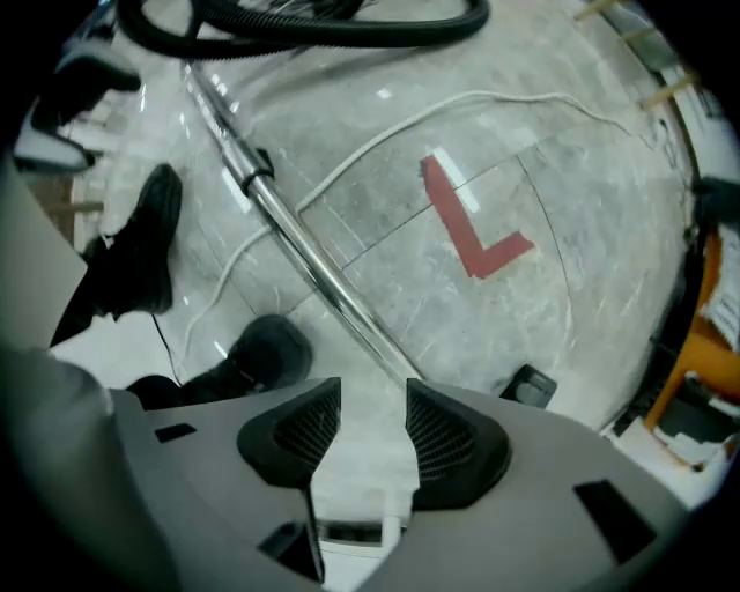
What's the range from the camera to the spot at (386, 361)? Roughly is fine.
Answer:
Its depth is about 212 mm.
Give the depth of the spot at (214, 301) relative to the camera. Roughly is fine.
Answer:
Around 210 mm.
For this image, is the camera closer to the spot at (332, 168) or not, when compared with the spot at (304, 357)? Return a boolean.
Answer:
true
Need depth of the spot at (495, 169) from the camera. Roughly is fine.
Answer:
Looks like 151 mm.
